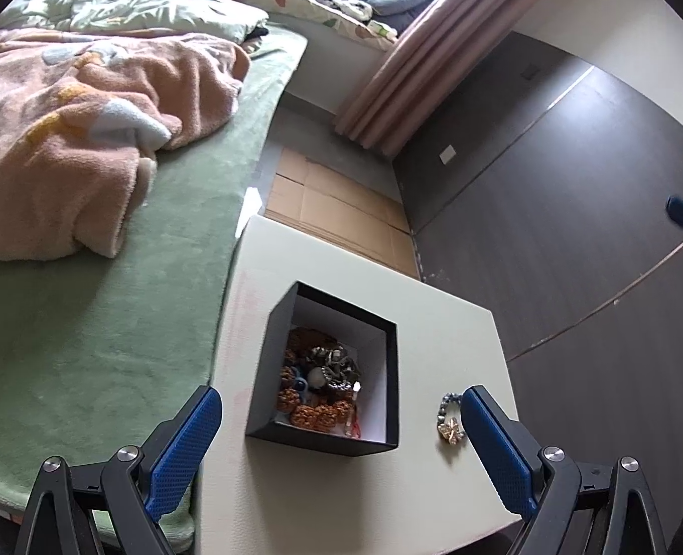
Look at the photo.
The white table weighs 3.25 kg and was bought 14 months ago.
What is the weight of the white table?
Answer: The white table weighs 3.25 kg.
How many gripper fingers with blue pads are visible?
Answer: There are two gripper fingers with blue pads.
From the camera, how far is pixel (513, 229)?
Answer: about 91.3 centimeters
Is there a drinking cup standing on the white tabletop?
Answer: No, there isn't one.
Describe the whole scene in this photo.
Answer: A robot gripper is positioned over a white table holding an open black box of beaded items, with a beaded bracelet lying beside it. To the left is a bed with a green cover and a rumpled pinkish-brown blanket. A pink curtain, flat cardboard on the floor and a dark panelled surface are in the background.
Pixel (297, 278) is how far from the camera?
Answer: about 32.1 centimeters
